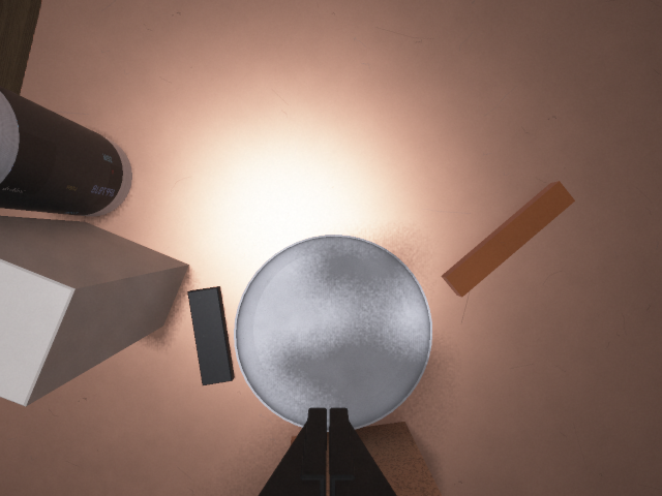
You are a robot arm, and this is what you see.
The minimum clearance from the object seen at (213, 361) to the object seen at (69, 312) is 0.9 centimeters.
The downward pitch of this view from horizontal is 87 degrees.
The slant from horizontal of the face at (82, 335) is 90 degrees.
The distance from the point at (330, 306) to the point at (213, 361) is 9.9 centimeters.
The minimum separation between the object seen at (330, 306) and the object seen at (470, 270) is 2.2 centimeters.
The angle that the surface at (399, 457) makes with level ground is 90 degrees.
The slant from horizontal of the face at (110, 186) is 90 degrees.
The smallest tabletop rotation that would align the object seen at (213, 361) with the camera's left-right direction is 82 degrees.
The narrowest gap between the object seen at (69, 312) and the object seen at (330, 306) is 4.9 centimeters.
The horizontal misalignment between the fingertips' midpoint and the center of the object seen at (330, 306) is 1.5 centimeters.
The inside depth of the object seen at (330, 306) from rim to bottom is 1.4 centimeters.
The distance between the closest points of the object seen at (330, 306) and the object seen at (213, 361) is 0.9 centimeters.
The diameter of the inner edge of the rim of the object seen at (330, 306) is 14.8 centimeters.
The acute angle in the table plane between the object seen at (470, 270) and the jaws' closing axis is 40 degrees.
